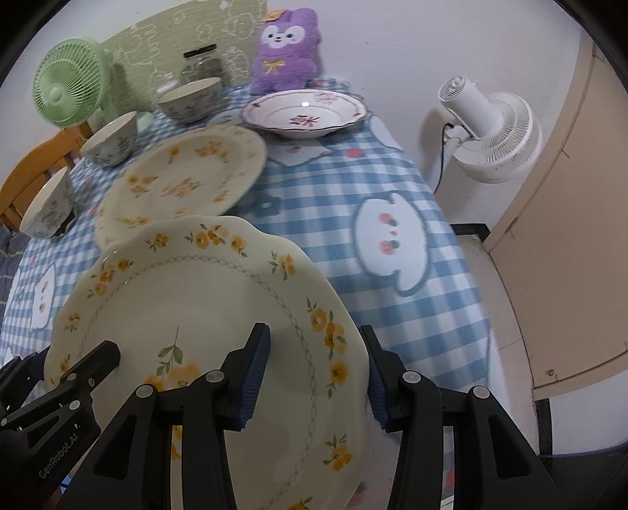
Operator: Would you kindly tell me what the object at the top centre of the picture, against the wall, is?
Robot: It is a purple plush toy with a white face and a yellow bow.
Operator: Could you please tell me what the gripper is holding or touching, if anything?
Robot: A cream plate with yellow flowers.
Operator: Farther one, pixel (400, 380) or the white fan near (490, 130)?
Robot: the white fan near (490, 130)
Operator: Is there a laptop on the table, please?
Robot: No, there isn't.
